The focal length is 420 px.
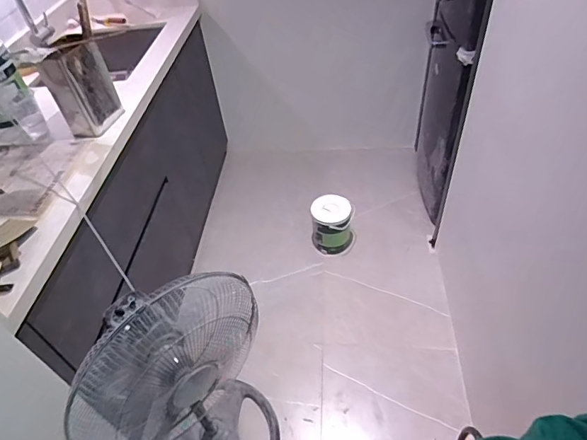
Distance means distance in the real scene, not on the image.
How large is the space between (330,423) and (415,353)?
40.1 centimetres

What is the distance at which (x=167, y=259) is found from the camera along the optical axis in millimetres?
1602

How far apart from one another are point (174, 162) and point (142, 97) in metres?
0.26

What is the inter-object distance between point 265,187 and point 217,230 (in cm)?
35.9

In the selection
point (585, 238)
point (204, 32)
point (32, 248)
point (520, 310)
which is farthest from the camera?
point (204, 32)

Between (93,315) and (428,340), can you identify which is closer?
(93,315)

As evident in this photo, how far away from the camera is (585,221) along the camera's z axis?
1.15m

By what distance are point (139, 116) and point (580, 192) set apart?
1329 mm

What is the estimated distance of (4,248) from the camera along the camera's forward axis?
2.813 ft

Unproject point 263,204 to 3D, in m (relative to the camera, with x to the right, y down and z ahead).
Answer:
(-0.158, -0.080, 2.122)

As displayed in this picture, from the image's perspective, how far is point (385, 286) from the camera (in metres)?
1.74

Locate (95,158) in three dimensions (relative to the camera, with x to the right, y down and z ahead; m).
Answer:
(-0.541, -0.167, 1.116)

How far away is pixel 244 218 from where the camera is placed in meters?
2.07

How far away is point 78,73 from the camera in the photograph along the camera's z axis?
3.560 feet

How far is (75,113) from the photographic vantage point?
1156 mm

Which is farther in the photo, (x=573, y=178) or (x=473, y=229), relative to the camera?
(x=473, y=229)

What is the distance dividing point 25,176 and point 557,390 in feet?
5.58

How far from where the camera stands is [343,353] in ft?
5.07

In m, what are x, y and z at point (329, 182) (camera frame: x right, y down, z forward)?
(0.177, -0.187, 2.135)

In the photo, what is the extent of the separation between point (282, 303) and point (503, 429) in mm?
842

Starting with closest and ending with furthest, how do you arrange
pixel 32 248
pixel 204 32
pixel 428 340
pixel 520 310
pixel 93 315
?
pixel 32 248 < pixel 93 315 < pixel 520 310 < pixel 428 340 < pixel 204 32

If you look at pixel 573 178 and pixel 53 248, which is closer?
pixel 53 248

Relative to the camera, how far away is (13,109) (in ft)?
3.99
